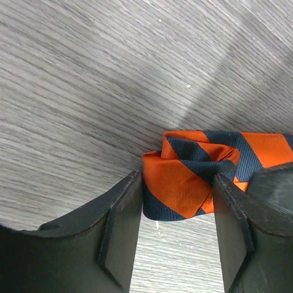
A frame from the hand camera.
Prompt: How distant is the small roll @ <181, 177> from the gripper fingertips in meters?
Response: 0.012 m

